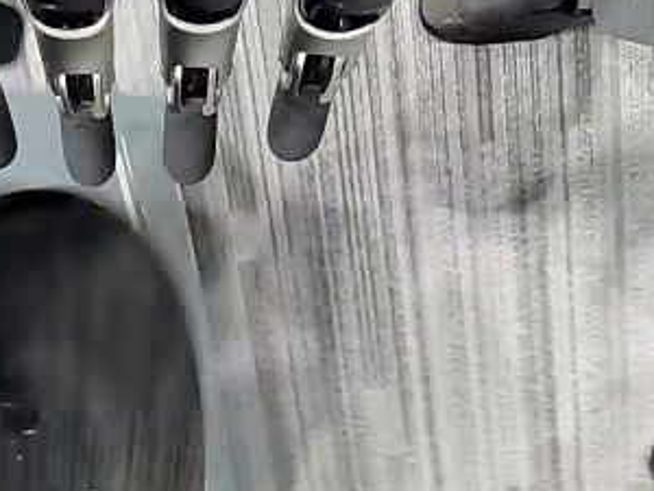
Question: What's the z-distance of the surface at <456, 278> from the camera? (in inches)
Answer: 24.3

Question: Depth to the surface at <330, 295>, please. (in inches)
Answer: 25.0

Question: From the camera, how far is the surface at <260, 267>? (in inches)
Answer: 25.2

Question: What's the distance to the surface at <365, 171> from the camera position? (in inches)
Answer: 24.1

Question: What's the camera depth reading for the surface at <637, 232>? (in inches)
Answer: 23.4

